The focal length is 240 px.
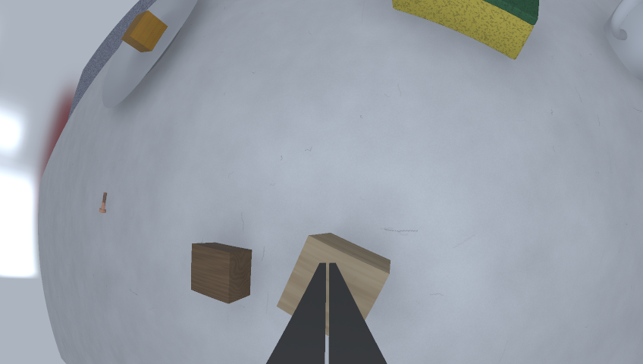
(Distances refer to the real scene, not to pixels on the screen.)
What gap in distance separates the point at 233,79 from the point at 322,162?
0.10 metres

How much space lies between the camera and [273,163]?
141 millimetres

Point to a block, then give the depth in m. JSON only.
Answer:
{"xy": [221, 271], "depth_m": 0.116}

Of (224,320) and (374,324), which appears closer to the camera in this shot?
(374,324)

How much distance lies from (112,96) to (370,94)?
325mm

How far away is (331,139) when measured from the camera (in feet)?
0.44

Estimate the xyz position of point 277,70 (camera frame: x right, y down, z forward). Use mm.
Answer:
(-31, -78, 154)

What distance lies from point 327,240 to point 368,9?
16.0 cm

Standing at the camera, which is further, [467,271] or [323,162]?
[323,162]

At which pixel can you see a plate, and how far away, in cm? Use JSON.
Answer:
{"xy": [139, 61], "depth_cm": 23.1}

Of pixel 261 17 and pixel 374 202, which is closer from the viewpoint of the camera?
pixel 374 202

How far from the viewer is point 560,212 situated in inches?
3.40

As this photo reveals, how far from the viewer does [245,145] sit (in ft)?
0.49

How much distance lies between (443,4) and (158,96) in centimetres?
26.1

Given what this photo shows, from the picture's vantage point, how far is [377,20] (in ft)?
0.46

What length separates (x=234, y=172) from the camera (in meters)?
0.15

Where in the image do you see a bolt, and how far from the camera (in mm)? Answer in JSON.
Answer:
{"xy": [103, 204], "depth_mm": 197}

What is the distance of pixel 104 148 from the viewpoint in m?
0.23

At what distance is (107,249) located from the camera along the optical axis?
0.631 feet

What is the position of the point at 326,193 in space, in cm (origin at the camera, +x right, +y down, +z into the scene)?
(0.3, 0.6, 12.9)

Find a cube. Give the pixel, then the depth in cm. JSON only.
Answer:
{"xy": [351, 265], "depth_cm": 8.5}
